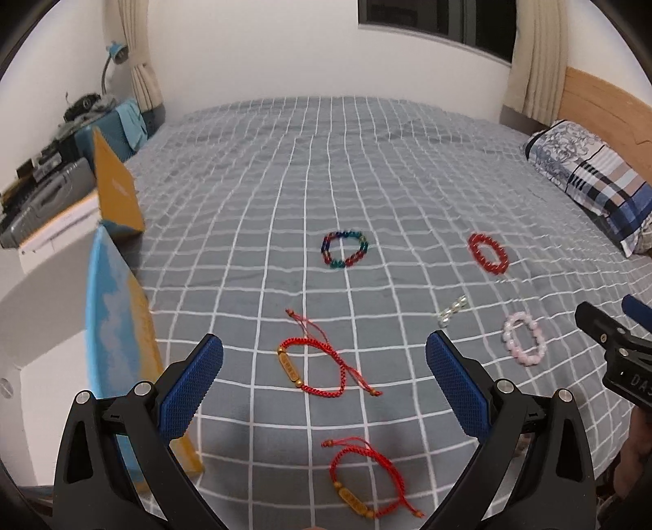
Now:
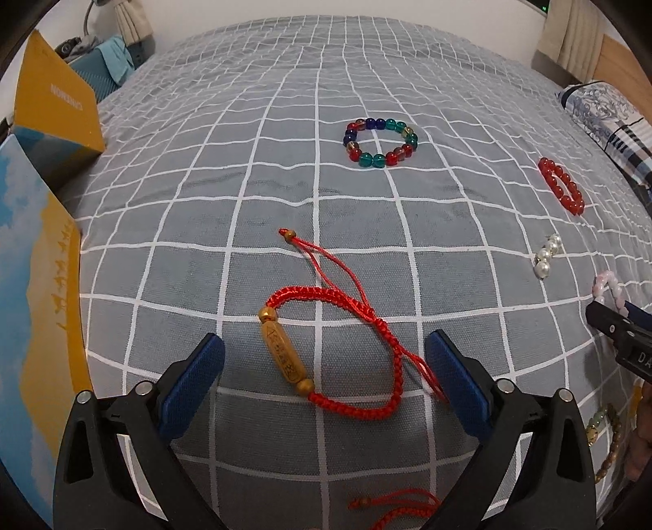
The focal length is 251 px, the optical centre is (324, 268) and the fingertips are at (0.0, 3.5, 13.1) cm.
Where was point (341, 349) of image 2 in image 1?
[316, 366]
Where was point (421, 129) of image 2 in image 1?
[373, 234]
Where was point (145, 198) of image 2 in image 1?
[199, 284]
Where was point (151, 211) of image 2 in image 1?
[206, 293]
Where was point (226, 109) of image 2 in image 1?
[243, 216]
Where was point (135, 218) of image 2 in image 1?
[194, 296]
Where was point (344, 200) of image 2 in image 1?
[319, 293]
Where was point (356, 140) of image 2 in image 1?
[329, 249]
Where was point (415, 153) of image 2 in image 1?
[365, 255]
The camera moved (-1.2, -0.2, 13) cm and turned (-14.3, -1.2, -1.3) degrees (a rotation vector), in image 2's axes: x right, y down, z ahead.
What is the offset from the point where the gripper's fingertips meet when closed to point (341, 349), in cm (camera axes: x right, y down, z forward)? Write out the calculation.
Same point in image 1: (316, 366)
Lens distortion: too large to triangulate
Estimated depth ≈ 10.7 cm
Right of the camera = (x − centre x) × depth ÷ focal length = (341 − 324) × 10.7 ÷ 251 = 0.7 cm
Down from the camera = (y − centre y) × depth ÷ focal length = (349 − 268) × 10.7 ÷ 251 = 3.5 cm
Offset = (right, down, depth) − fingertips = (0.7, 3.5, 10.7) − (0.0, 3.5, 13.1) = (0.7, 0.0, -2.4) cm
Between the fingers? yes
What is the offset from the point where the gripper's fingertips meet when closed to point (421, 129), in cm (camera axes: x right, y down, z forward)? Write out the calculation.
Same point in image 1: (373, 234)
Lens distortion: too large to triangulate
Estimated depth ≈ 19.9 cm
Right of the camera ≈ 9.2 cm
Down from the camera ≈ -13.2 cm
Offset = (right, down, depth) − fingertips = (9.2, -13.2, 19.9) − (0.0, 3.5, 13.1) = (9.2, -16.7, 6.8) cm
Between the fingers? no
